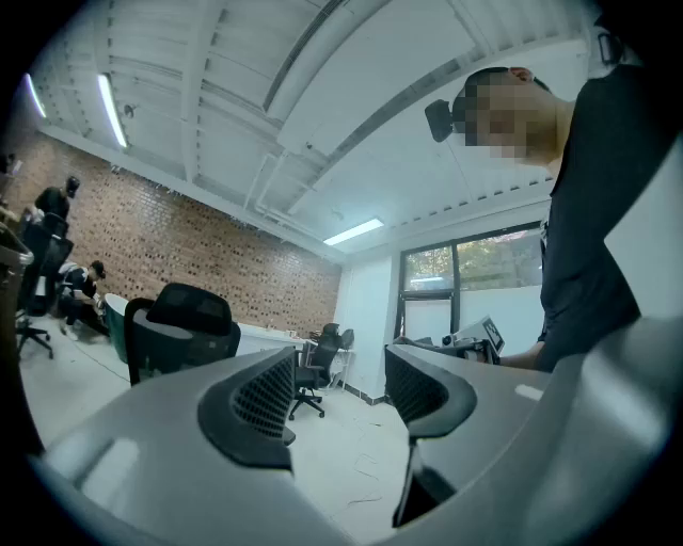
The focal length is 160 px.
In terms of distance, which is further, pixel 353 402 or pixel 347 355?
pixel 347 355

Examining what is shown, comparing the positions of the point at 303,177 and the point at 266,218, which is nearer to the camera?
the point at 303,177

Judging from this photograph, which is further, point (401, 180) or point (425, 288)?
point (425, 288)

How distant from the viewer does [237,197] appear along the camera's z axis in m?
2.523

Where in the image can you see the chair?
(180, 331)

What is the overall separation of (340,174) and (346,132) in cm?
76.3

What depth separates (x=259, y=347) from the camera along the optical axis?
2101 millimetres

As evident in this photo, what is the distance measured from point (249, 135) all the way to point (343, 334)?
11.036 ft

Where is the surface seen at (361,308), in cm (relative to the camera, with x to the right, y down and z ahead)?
(36.0, 71.3, 299.9)

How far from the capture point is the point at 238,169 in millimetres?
1956

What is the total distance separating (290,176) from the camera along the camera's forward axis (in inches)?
71.84

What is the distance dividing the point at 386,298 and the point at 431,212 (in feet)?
5.150

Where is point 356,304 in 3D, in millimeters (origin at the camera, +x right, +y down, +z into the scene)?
(290, 655, 3124)

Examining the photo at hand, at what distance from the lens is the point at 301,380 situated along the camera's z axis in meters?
1.618

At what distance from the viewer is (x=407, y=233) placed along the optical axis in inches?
104.43

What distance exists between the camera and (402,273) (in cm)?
290.3

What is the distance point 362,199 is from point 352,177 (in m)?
0.453

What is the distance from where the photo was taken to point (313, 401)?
6.264 feet
